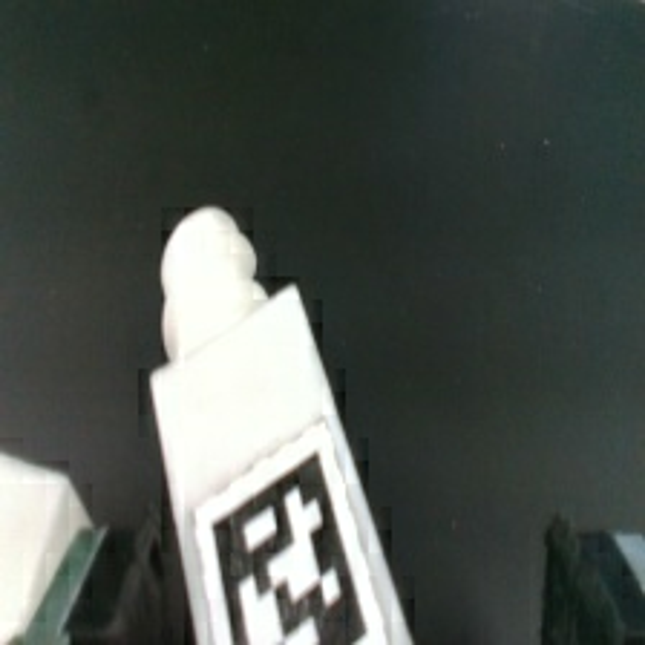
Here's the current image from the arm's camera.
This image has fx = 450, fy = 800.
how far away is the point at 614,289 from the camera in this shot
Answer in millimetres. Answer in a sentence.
The camera sees the point at 614,289 at a depth of 134 millimetres.
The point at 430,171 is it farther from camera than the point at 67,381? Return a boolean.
True
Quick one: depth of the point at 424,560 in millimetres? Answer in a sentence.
Measured from the camera, the point at 424,560 is 105 millimetres away.
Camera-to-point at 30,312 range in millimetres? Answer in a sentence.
The camera's distance to the point at 30,312 comes out to 126 millimetres.
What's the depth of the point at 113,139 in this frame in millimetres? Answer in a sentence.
The photo places the point at 113,139 at a depth of 150 millimetres.
